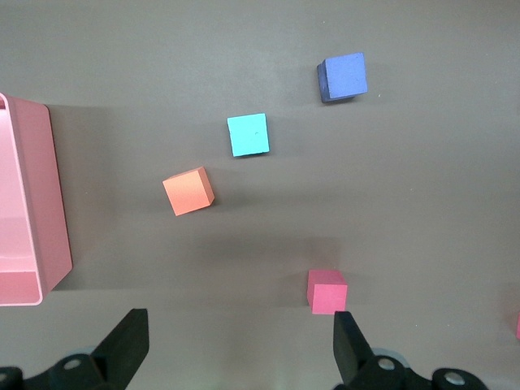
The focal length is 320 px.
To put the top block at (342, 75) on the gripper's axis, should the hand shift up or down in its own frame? up
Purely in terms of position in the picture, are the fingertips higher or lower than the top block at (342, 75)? lower
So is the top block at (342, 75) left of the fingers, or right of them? right
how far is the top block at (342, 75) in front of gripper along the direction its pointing 326 millimetres
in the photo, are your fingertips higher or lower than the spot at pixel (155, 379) higher
